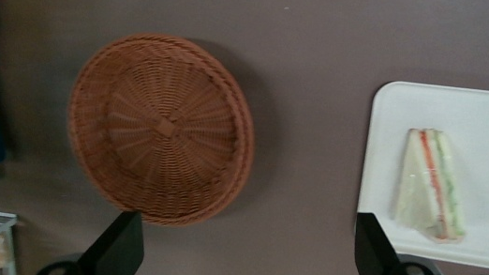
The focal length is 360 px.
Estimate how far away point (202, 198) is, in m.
0.561
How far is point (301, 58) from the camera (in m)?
0.526
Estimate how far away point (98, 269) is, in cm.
11.3
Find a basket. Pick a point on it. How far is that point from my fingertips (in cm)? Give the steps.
Where the fingertips would meet: at (251, 217), depth: about 16.3 cm
Basket: at (160, 128), depth: about 57.2 cm
Ahead = object depth - fingertip depth = 57.2 - 16.3 = 40.9 cm
Right of the fingertips: about -17.4 cm
Down from the fingertips: about -0.9 cm
Total distance = sqrt(ahead^2 + right^2 + down^2) = sqrt(40.9^2 + (-17.4)^2 + (-0.9)^2) = 44.5 cm
